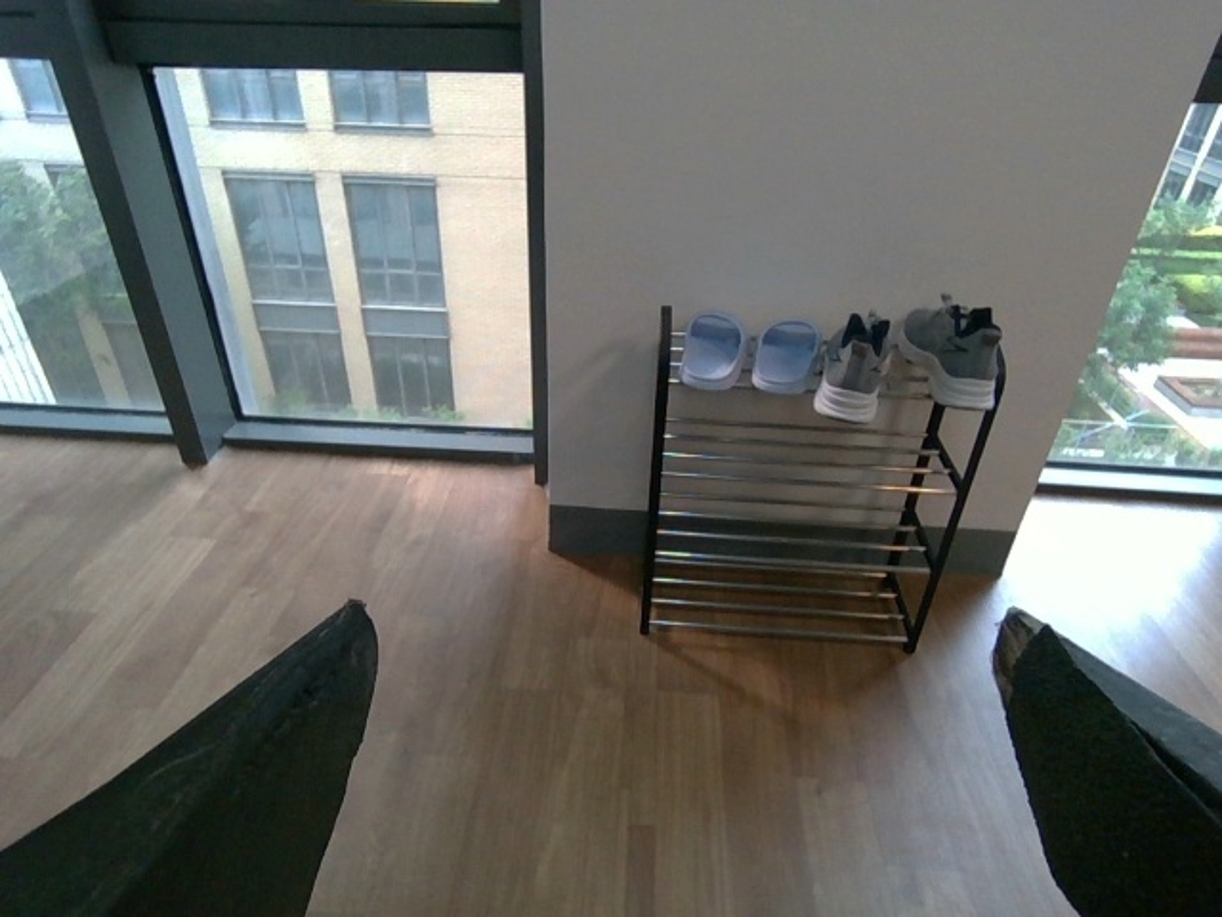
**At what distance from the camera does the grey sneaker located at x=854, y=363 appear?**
Looking through the camera, the grey sneaker located at x=854, y=363 is about 105.6 cm away.

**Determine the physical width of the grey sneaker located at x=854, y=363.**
The real-world width of the grey sneaker located at x=854, y=363 is close to 8.4 cm.

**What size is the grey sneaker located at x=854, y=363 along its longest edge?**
The object referred to as the grey sneaker located at x=854, y=363 is roughly 14.8 cm long.

